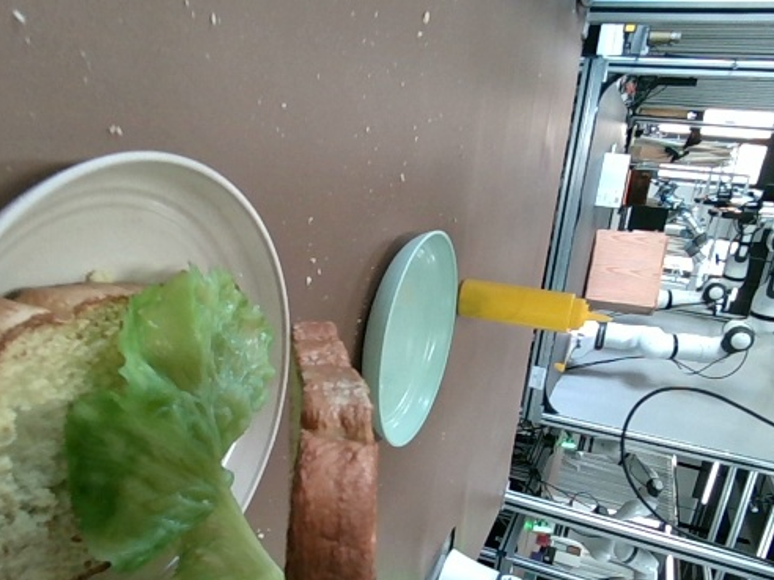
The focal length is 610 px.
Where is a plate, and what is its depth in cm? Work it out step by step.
Pixel: (409, 326)
Endpoints: (384, 438), (432, 231)
Span in pixels = √((432 - 384)² + (438 - 231)²) = 212 px
Physical span ≈ 18.5 cm
Depth = focal length × physical span / span in pixels = 610 × 18.5 / 212 = 53.2 cm
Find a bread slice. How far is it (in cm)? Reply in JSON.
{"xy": [11, 360], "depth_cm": 17.5}
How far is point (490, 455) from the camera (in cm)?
125.1
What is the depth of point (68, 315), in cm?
19.3
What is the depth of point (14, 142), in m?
0.19
